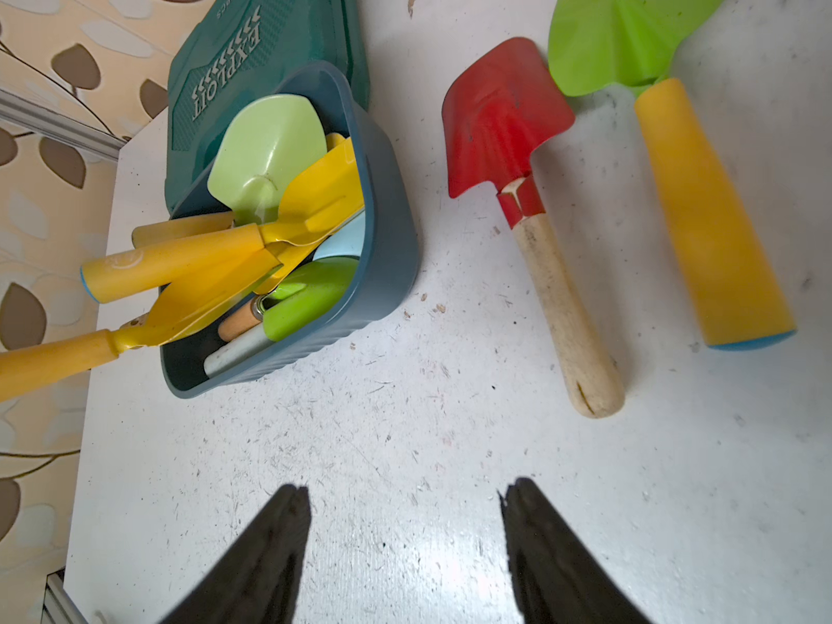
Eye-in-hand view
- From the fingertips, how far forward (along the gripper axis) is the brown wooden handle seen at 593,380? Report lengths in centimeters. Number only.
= 5.9
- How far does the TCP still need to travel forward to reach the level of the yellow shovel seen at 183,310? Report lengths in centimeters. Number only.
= 12.5
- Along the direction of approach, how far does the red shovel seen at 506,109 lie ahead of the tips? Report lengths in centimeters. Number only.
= 14.4
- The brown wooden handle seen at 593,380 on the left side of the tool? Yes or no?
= No
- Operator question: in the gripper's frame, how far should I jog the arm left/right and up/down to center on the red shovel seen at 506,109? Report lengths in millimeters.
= right 55 and up 91
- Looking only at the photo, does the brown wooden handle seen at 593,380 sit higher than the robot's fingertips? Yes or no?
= Yes
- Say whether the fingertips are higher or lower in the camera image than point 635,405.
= Lower
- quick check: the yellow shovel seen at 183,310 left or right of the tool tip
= left
